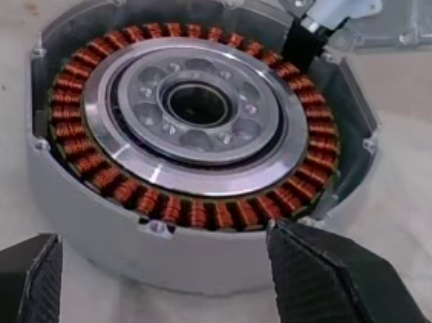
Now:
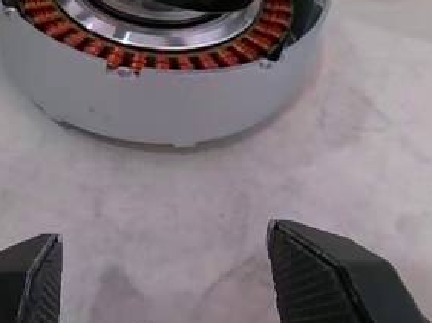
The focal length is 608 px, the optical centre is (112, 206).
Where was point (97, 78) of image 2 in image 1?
[127, 231]
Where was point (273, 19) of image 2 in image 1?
[318, 159]
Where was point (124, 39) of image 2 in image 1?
[159, 178]
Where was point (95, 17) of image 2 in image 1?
[129, 151]
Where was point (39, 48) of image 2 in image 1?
[68, 188]
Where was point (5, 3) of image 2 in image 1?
[36, 133]
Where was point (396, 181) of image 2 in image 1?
out of view
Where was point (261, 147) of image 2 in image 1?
hidden
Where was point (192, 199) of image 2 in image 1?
out of view
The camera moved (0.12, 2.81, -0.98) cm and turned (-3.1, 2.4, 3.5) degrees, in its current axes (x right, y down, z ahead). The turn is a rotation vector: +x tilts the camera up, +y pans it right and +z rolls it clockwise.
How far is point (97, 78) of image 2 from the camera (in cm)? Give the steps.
Same point in image 1: (127, 231)
Lens distortion: small
Without the rotation = (127, 231) rotated by (3.1, -2.4, -3.5) degrees = (102, 198)
Shift in y = 198 - 78 = 120 px
Pixels from centre = 198 - 206 = -8 px
Depth = (focal length · move down - pixels from centre · move ahead) / shift = (608 · 2.81 - (-8) · (-0.98)) / 120 = (1708.48 - 7.84) / 120 = 1700.64 / 120 = 14.2 cm
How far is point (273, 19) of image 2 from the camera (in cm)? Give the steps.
Same point in image 1: (318, 159)
Lens distortion: small
Without the rotation = (318, 159) rotated by (3.1, -2.4, -3.5) degrees = (287, 115)
Shift in y = 115 - 19 = 96 px
Pixels from centre = 115 - 206 = -91 px
Depth = (focal length · move down - pixels from centre · move ahead) / shift = (608 · 2.81 - (-91) · (-0.98)) / 96 = (1708.48 - 89.18) / 96 = 1619.3 / 96 = 16.9 cm
